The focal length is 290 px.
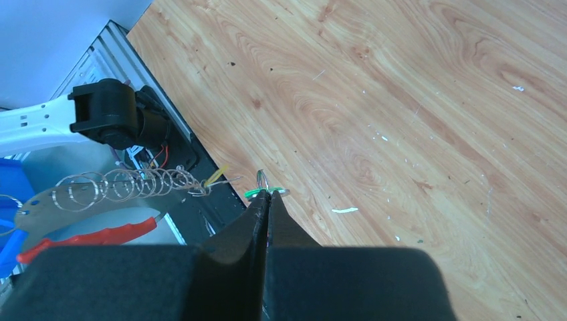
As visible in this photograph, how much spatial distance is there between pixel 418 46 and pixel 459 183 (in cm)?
18.1

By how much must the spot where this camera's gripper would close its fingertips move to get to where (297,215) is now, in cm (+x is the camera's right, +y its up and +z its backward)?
(3.0, -5.9, -25.4)

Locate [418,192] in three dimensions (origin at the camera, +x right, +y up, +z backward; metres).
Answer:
(0.167, -0.042, -0.349)

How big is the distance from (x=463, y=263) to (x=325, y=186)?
18.0cm

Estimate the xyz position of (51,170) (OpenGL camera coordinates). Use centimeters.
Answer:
(-50.8, -2.5, -63.2)

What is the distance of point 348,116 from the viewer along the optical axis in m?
0.39

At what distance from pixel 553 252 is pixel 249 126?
39.4cm

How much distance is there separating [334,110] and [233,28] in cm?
23.7

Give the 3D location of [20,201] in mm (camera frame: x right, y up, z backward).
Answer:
(-543, -89, -594)

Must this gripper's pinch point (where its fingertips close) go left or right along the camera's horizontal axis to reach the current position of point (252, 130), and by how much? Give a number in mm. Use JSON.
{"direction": "left", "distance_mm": 38}

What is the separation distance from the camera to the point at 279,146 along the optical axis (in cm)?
42.8

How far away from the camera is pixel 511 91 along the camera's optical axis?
325 mm

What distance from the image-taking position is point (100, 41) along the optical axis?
2.053 ft

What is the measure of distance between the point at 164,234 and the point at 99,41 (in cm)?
45.8

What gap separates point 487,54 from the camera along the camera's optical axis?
33.9 cm

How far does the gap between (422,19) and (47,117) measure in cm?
51.1

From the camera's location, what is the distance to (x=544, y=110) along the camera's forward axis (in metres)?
0.31

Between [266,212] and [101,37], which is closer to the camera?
[266,212]

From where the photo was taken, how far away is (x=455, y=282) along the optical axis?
322 mm

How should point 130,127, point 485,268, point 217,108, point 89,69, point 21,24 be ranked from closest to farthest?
point 485,268, point 130,127, point 217,108, point 21,24, point 89,69

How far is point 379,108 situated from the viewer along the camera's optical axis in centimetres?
38.0

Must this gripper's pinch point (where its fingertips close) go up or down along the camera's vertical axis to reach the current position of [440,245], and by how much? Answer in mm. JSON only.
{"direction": "down", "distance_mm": 81}

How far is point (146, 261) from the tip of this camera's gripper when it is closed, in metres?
0.12

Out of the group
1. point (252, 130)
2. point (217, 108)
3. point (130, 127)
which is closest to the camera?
point (130, 127)

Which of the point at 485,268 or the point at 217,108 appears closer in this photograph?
the point at 485,268

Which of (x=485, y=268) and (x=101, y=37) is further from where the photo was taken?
(x=101, y=37)

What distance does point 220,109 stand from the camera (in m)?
0.48
